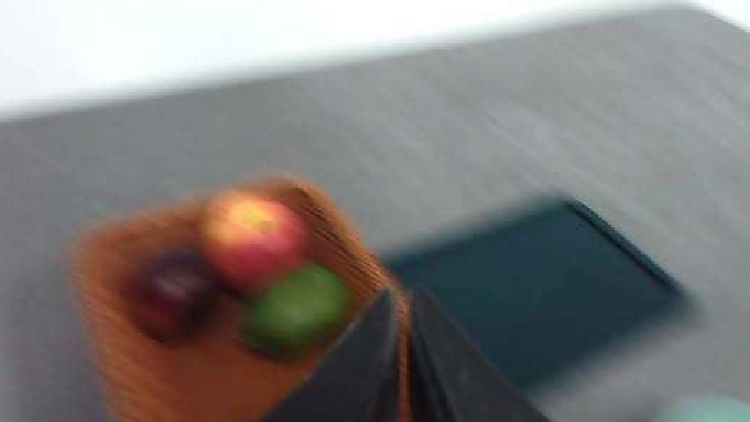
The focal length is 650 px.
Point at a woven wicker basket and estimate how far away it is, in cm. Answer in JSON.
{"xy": [184, 399], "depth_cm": 44.1}
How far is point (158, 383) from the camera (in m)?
0.435
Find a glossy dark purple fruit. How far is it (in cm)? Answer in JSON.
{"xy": [174, 289], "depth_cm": 45.3}
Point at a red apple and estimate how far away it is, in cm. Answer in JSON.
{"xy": [254, 238], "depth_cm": 48.1}
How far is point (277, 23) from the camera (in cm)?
82.0
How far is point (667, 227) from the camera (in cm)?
65.6
